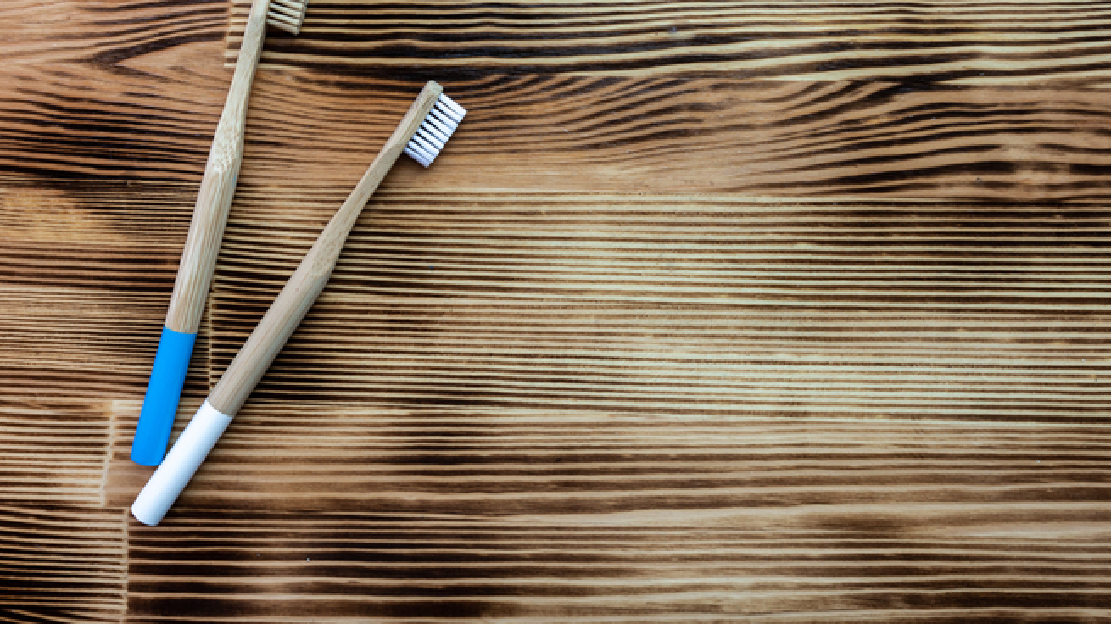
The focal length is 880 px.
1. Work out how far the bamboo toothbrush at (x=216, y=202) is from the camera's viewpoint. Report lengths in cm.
Approximately 31.4 centimetres
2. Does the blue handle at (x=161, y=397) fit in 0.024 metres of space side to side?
Yep
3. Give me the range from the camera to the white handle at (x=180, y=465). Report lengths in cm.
Approximately 30.8 centimetres
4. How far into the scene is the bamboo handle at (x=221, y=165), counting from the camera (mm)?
Approximately 313 millimetres
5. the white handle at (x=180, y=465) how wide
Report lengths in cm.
Approximately 1.2 centimetres
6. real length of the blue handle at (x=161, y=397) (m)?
Approximately 0.049 metres
